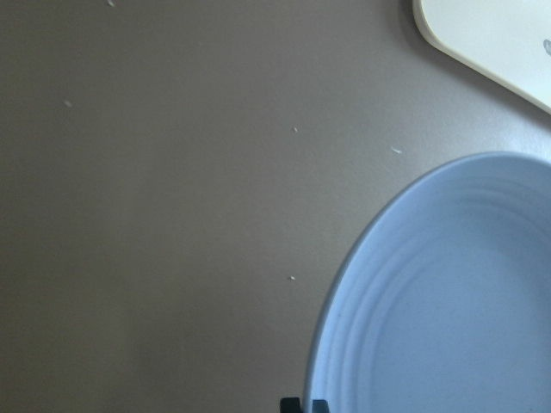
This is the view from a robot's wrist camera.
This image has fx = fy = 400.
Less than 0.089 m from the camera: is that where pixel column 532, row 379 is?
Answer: no
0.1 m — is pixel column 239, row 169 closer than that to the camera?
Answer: no
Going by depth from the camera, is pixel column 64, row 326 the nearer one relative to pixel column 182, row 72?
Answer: yes
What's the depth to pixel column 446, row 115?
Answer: Roughly 0.336 m from the viewpoint.
